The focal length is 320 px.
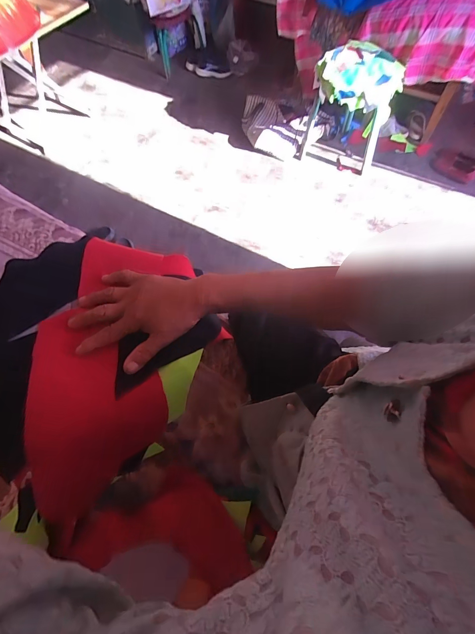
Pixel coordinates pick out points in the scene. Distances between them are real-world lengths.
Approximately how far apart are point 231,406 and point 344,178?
144.3 centimetres

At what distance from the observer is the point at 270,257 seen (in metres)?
1.421

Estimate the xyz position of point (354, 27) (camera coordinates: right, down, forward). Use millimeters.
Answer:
(487, -1202, 1318)

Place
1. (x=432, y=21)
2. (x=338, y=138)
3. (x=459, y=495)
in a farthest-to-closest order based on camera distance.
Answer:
1. (x=338, y=138)
2. (x=432, y=21)
3. (x=459, y=495)

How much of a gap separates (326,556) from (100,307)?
12.69 inches

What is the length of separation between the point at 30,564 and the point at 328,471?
0.198 meters

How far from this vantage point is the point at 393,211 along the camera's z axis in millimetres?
1504

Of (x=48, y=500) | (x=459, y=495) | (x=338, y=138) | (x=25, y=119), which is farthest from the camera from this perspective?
(x=25, y=119)

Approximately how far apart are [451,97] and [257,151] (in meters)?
0.906

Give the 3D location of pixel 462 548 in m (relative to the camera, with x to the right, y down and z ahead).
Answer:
(0.109, 0.112, 0.154)

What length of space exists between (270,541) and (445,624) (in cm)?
40.9

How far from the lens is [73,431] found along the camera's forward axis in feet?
1.072

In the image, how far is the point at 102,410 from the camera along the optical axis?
33.4 centimetres

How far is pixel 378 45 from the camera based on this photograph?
1.280 meters

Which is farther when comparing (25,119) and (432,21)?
(25,119)

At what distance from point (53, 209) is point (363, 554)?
1860mm

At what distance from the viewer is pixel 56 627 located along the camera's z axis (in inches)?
7.40

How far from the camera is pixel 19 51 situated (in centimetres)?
149.9

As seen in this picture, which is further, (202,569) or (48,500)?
(202,569)

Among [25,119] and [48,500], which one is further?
[25,119]

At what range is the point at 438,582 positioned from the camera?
150mm

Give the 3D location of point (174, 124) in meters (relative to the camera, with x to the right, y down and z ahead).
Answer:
(-0.376, -1.146, 1.889)

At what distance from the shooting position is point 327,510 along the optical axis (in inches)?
7.92
